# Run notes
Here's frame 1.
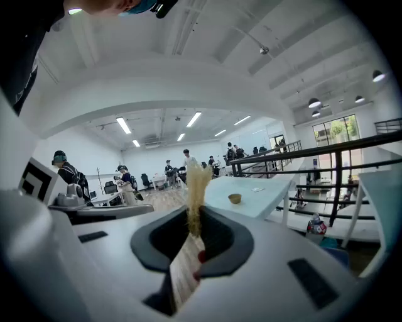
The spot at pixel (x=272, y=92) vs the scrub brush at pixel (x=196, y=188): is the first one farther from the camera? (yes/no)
yes
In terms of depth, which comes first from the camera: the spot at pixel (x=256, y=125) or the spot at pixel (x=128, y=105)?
the spot at pixel (x=128, y=105)
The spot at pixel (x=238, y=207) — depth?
63.0 cm
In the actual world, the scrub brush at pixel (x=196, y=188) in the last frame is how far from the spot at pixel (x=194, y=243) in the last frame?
158.6 cm
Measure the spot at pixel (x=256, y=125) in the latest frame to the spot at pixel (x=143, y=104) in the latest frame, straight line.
569.0 cm
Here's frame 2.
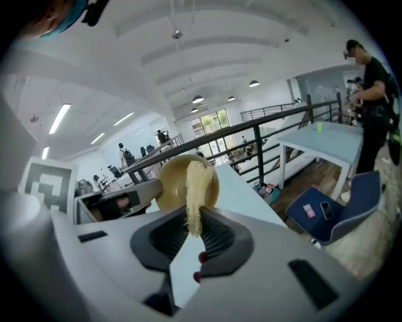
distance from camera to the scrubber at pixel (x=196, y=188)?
10.5 cm
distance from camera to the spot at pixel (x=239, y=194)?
45.2 cm
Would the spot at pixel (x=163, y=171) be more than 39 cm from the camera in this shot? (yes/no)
no
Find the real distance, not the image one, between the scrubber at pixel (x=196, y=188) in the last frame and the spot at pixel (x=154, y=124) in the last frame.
556.0 cm
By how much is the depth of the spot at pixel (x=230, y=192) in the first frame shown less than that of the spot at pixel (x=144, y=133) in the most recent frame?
373.5 cm
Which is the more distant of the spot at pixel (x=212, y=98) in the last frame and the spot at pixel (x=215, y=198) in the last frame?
the spot at pixel (x=212, y=98) in the last frame
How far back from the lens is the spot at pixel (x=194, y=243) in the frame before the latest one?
114.0 cm
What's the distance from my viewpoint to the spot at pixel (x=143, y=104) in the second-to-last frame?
117.9 cm
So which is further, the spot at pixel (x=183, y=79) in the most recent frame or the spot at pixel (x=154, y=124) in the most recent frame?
the spot at pixel (x=154, y=124) in the most recent frame
